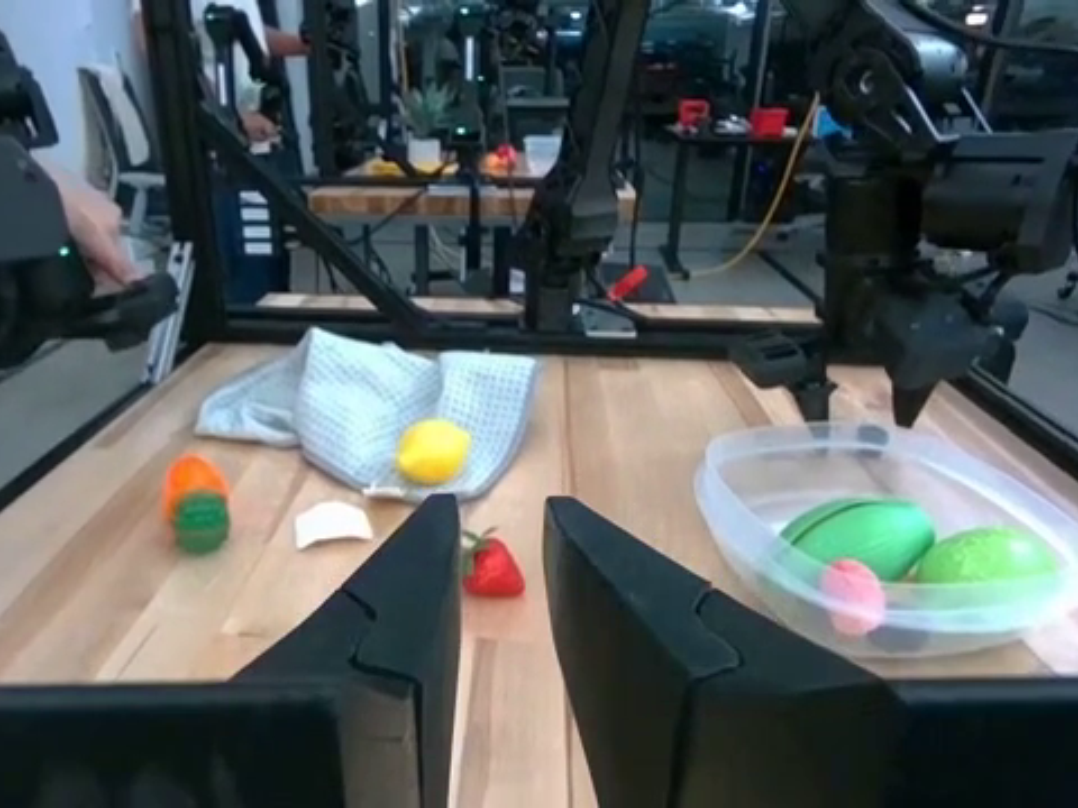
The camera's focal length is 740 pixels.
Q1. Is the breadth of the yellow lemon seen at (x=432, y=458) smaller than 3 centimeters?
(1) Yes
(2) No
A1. 2

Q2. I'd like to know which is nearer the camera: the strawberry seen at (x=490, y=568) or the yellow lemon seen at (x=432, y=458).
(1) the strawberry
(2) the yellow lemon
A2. 1

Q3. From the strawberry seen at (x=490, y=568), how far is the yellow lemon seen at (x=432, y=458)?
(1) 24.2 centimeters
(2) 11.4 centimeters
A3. 2

